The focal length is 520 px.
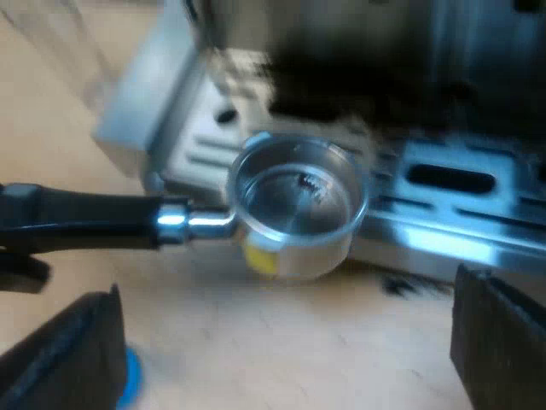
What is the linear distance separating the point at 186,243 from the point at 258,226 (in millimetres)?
41

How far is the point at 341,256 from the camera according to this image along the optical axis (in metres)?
0.25

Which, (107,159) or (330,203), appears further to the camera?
(107,159)

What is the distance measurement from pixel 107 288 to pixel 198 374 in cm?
10.6

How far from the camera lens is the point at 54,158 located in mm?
487

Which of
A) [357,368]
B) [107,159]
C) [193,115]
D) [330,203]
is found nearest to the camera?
[330,203]

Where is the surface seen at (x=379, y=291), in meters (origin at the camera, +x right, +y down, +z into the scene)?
(0.069, 0.054, 0.364)

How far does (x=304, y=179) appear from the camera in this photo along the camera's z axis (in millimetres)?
281

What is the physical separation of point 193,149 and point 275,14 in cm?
11.1

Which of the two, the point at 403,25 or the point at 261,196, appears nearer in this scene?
the point at 261,196

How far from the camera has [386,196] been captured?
1.092 ft

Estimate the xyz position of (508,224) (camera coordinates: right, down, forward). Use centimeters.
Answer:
(13.3, 0.6, 30.8)

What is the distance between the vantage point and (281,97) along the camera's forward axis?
0.39 meters

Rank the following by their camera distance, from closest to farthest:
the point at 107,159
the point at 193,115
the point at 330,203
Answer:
the point at 330,203
the point at 193,115
the point at 107,159

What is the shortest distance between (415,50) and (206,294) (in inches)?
8.99

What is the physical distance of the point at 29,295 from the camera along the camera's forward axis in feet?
1.38

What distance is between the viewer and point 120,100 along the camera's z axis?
1.423 feet

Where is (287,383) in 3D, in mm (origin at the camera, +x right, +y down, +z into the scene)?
(5, 111, 345)

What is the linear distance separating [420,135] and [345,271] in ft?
0.35

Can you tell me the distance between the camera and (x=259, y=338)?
1.193 feet

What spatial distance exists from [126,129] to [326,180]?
207mm

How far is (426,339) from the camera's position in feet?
1.12

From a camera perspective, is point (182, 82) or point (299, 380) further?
point (182, 82)
